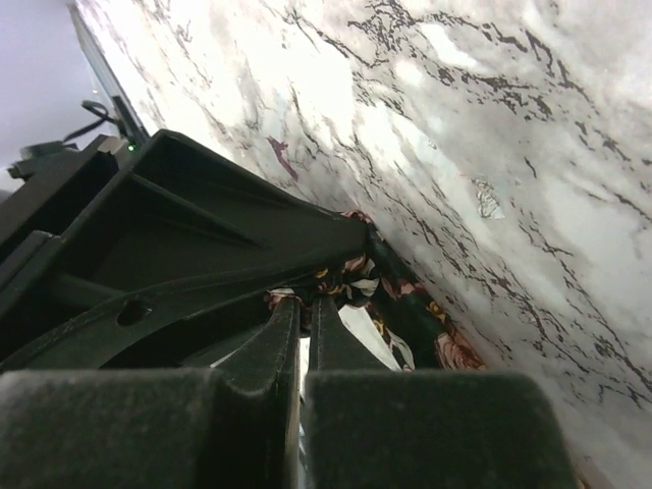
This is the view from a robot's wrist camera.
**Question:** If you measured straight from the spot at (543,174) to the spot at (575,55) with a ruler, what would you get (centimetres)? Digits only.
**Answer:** 2.4

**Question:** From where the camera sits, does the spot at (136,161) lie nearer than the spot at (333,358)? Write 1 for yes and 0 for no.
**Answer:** 0

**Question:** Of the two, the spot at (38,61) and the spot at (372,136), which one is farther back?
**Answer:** spot at (38,61)

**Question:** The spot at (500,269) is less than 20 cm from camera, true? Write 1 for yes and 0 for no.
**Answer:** 1

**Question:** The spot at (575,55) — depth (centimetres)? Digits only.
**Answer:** 7.2

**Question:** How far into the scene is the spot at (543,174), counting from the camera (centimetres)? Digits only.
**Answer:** 8.5

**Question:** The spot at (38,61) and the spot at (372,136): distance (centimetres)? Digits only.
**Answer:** 73.8

